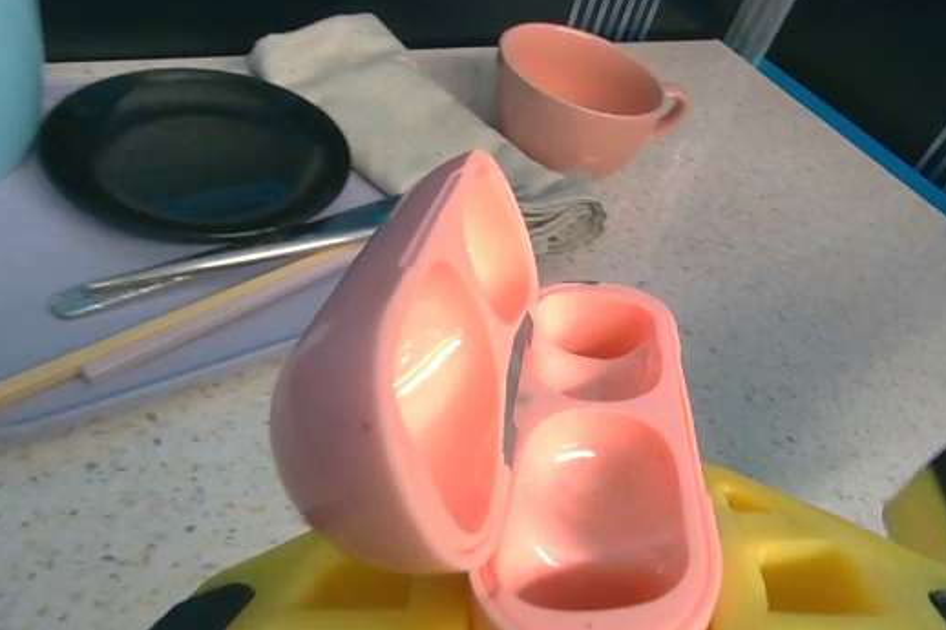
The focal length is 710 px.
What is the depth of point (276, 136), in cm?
41.8
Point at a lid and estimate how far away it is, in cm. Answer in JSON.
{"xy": [391, 388], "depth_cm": 4.9}
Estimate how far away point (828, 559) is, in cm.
6.8
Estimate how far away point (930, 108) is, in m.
0.74
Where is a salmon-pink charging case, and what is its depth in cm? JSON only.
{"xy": [583, 539], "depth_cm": 6.6}
